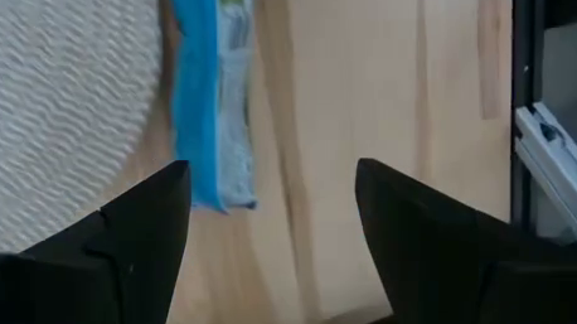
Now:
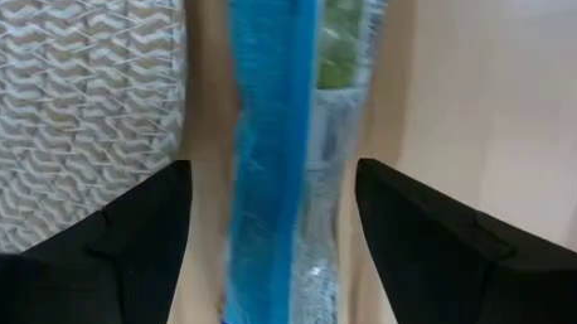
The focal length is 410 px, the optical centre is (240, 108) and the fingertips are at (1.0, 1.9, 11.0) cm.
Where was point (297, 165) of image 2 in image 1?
[214, 56]
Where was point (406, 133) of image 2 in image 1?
[291, 35]
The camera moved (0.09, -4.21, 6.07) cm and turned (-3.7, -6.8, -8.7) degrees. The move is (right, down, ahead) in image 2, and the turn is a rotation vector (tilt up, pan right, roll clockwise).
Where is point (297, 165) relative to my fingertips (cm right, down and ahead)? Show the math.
Match in image 1: (214, 56)
Lens distortion: small
Corrected for the turn = (214, 56) rotated by (3.7, 6.8, 8.7) degrees = (273, 29)
Shift in y = 29 − 165 = -136 px
Pixels from centre = 29 − 108 = -79 px
Depth = (focal length × move down − pixels from centre × move ahead) / shift = (410 × (-4.21) − (-79) × 6.07) / (-136) = (-1726.1 − (-479.53)) / (-136) = -1246.57 / (-136) = 9.2 cm
Right of the camera = (x − centre x) × depth / focal length = (297 − 240) × 9.2 / 410 = 1.3 cm
Down from the camera = (y − centre y) × depth / focal length = (165 − 108) × 9.2 / 410 = 1.3 cm
Offset = (right, down, depth) − fingertips = (1.3, 1.3, 9.2) − (1.0, 1.9, 11.0) = (0.3, -0.6, -1.8) cm
Between the fingers? maybe
